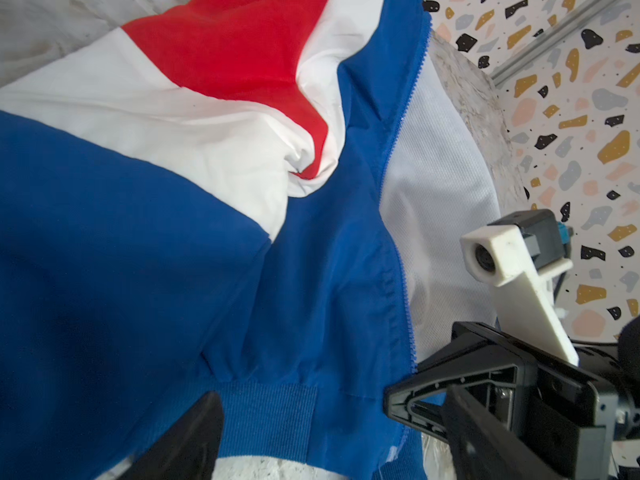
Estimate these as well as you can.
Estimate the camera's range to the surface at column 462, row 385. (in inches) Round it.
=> Looks like 6 inches.
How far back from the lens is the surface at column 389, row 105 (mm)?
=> Its depth is about 283 millimetres.
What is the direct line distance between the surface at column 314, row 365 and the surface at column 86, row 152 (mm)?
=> ~160 millimetres
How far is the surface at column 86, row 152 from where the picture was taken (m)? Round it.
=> 0.13 metres or so.
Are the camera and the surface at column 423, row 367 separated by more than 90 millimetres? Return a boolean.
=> True
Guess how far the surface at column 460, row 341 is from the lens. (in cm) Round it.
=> Maybe 18 centimetres.
